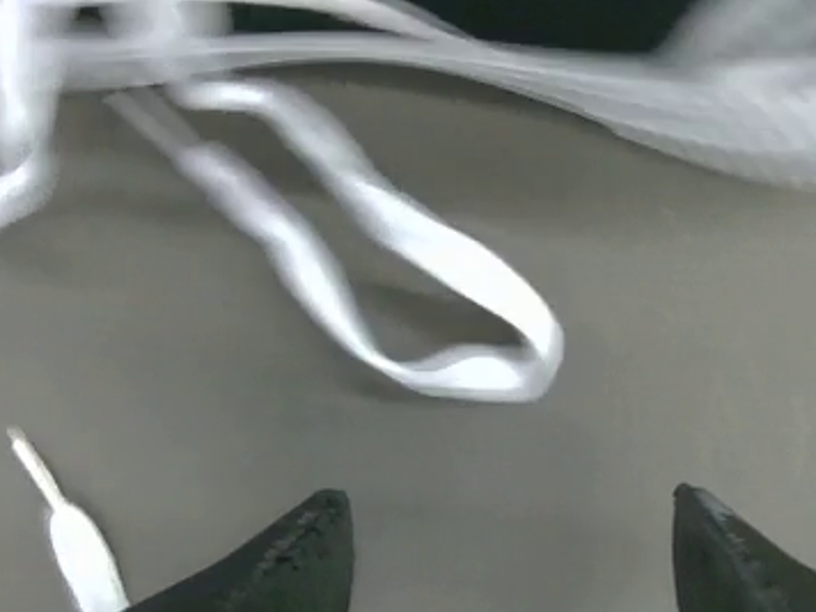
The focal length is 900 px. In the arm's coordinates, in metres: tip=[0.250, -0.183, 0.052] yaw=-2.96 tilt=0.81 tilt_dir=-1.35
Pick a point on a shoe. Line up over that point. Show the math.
Shoe: at (796, 17)
Where the gripper would land: (520, 478)
Error right in the image ≈ 0.041 m
Error up in the image ≈ 0.073 m
Image right, in the arm's axes = (cos(yaw), sin(yaw)) = (cos(-2.96), sin(-2.96)) = (-0.984, -0.181)
Image up, in the arm's axes = (-sin(yaw), cos(yaw)) = (0.181, -0.984)
Move = error right × image right + error up × image up = 0.041 × (-0.984, -0.181) + 0.073 × (0.181, -0.984) = (-0.027, -0.079) m
New position = tip + move = (0.250, -0.183) + (-0.027, -0.079) = (0.223, -0.262) m
Length of the move = √((-0.027)² + (-0.079)²) = 0.083 m
Lined up already (within 0.02 m)? 0.083 ≥ 0.02, so no
